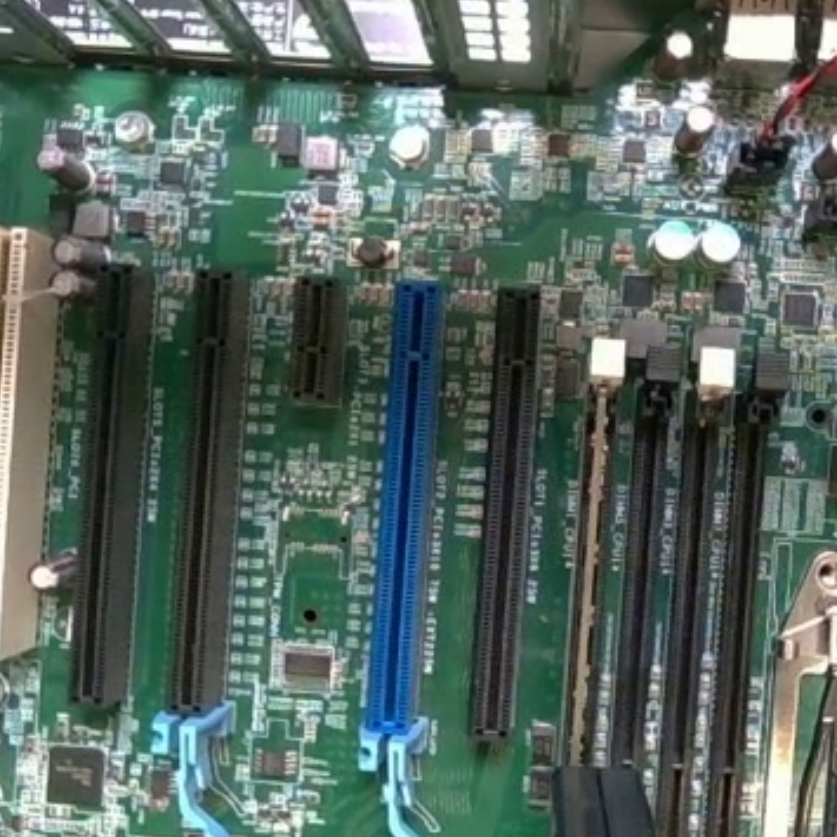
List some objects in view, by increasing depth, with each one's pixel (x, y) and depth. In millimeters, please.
- white plastic connector: [715, 380]; 173 mm
- white plastic connector: [607, 354]; 175 mm
- black plastic connector: [755, 166]; 180 mm
- black plastic connector: [321, 314]; 185 mm
- black plastic connector: [206, 538]; 186 mm
- black plastic connector: [114, 456]; 188 mm
- black plastic connector: [503, 569]; 190 mm

